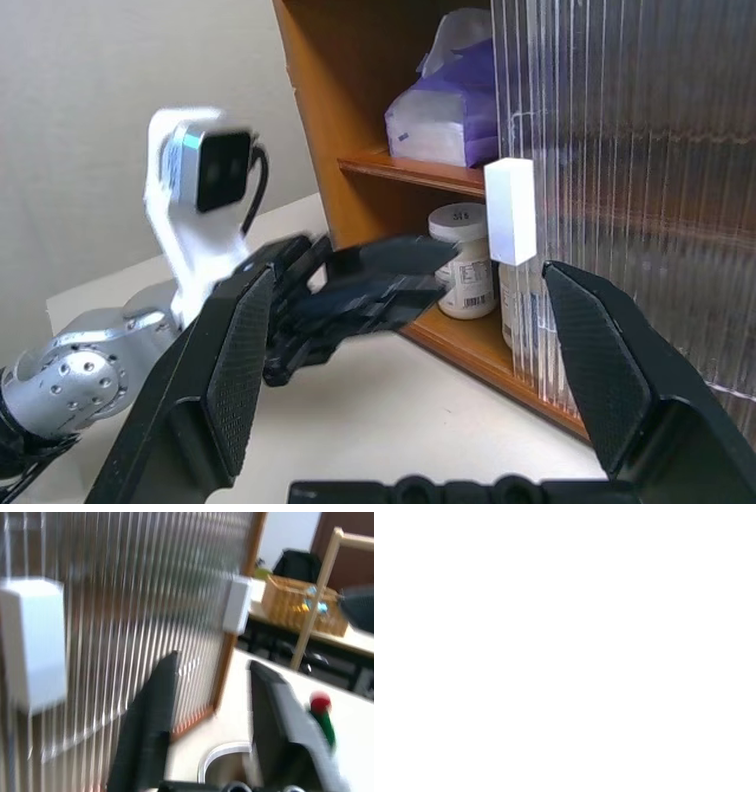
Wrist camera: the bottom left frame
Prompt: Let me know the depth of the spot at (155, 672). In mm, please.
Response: That's 83 millimetres.

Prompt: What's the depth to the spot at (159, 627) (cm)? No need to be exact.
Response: Maybe 22 centimetres.

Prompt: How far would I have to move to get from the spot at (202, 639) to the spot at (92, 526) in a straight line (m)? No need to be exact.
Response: Roughly 0.16 metres.

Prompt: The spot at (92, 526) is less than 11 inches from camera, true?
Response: Yes.

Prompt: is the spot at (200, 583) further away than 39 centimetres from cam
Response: No.

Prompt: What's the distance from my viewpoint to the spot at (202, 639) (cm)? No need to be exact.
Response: The camera is 28 centimetres from the spot at (202, 639).

